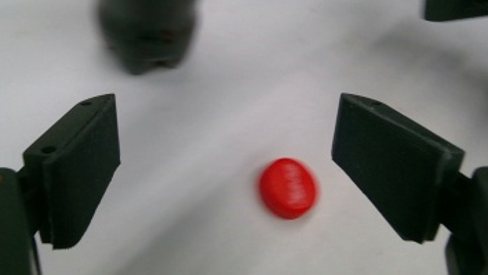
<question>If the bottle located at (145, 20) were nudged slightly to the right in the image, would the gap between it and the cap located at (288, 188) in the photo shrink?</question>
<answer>yes</answer>
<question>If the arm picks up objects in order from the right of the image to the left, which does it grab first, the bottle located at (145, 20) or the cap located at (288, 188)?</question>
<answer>the cap</answer>
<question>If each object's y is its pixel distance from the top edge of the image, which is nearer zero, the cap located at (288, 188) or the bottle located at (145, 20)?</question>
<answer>the bottle</answer>
